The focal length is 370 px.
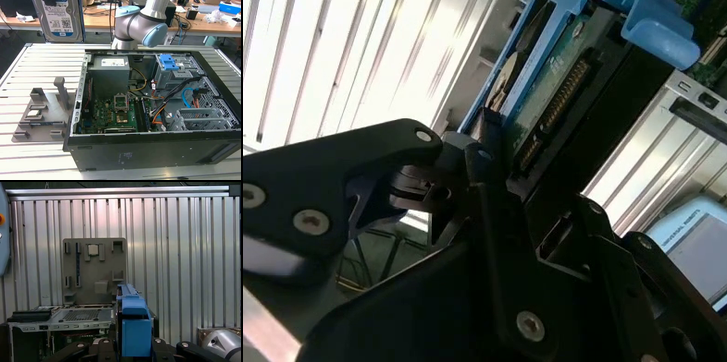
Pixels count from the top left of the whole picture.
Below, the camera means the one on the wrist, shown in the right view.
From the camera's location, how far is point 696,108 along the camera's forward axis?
341 millimetres

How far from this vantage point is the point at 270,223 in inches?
2.57

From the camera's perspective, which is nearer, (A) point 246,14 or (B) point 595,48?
(B) point 595,48

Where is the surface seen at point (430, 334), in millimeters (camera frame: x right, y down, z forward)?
(-9, 27, 64)

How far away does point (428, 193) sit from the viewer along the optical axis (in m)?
0.110

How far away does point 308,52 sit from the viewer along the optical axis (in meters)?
0.484

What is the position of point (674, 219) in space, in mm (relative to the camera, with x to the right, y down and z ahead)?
(288, 58, 547)

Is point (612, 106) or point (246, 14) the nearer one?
point (612, 106)

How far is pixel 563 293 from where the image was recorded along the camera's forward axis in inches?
3.40

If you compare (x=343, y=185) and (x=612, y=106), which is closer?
(x=343, y=185)

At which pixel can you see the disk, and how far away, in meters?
(560,69), 0.128 meters

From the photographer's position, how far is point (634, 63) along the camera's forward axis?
0.105 meters

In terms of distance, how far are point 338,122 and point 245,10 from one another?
17.5 cm

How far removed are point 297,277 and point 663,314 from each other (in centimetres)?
9.4

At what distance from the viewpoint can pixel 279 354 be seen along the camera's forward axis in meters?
0.063

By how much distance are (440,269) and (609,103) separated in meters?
0.072

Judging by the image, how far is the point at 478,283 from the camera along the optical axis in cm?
7.5

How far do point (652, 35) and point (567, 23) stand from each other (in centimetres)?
5.1
